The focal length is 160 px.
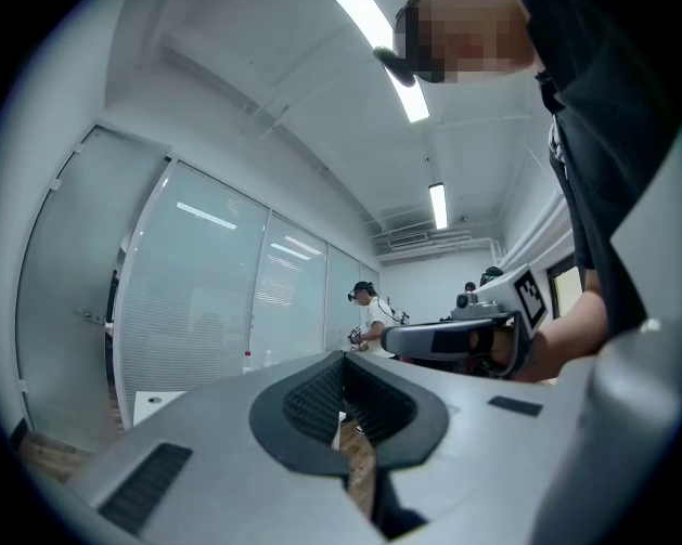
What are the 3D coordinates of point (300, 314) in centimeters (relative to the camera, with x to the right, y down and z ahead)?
(-50.7, 53.5, 200.2)

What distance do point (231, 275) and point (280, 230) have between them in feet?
2.667

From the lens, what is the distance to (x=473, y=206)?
8.923 feet

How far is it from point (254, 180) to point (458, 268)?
14.150ft

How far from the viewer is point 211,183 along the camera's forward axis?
1230 mm

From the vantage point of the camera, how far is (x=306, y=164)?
2416 millimetres

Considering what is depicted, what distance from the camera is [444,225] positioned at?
2.705 m

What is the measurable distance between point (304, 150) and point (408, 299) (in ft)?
12.695

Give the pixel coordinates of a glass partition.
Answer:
[210, 310]

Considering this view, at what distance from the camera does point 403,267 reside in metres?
4.226

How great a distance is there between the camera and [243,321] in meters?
1.396

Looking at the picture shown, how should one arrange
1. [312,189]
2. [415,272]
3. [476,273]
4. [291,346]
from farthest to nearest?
[415,272] > [476,273] > [312,189] > [291,346]

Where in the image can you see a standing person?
[368, 312]

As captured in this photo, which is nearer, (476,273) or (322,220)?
(322,220)

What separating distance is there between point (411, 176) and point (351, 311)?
2.654 metres

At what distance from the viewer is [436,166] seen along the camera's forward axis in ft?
6.952

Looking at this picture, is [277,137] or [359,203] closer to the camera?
[277,137]

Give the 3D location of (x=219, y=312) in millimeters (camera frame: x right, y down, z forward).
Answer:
(-1064, 352, 1227)

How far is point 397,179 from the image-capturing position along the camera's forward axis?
2.565 meters
